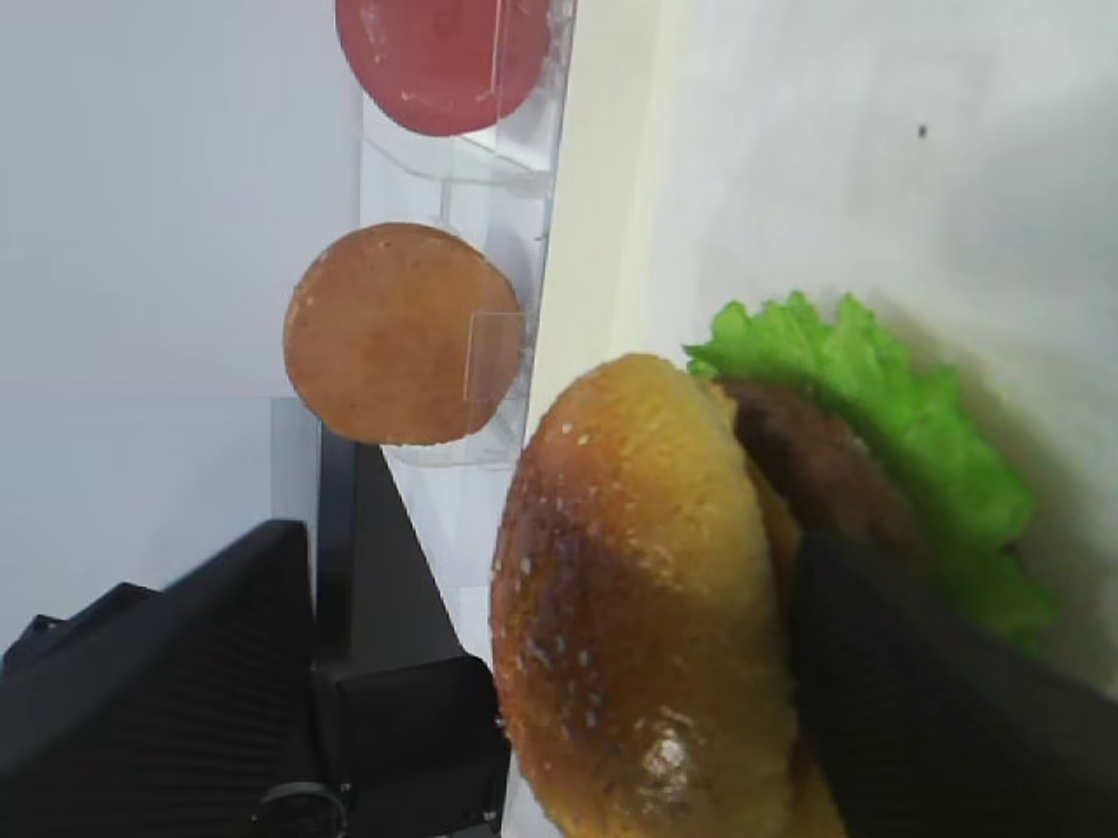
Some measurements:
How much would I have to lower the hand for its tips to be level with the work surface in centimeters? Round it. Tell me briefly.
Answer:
The tips are 8 cm up.
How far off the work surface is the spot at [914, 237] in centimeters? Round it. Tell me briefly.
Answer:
It's 0 cm up.
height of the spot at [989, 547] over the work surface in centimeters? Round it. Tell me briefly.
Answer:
Its height is 2 cm.
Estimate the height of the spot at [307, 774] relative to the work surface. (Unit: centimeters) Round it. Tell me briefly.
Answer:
It's 9 cm up.
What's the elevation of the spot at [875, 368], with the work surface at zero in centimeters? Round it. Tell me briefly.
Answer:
It's 2 cm up.
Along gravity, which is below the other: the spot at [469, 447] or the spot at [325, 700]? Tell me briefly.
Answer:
It's the spot at [469, 447].
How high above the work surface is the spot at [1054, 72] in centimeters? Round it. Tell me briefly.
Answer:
It's 0 cm up.
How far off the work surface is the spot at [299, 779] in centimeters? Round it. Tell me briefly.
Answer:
Its height is 10 cm.
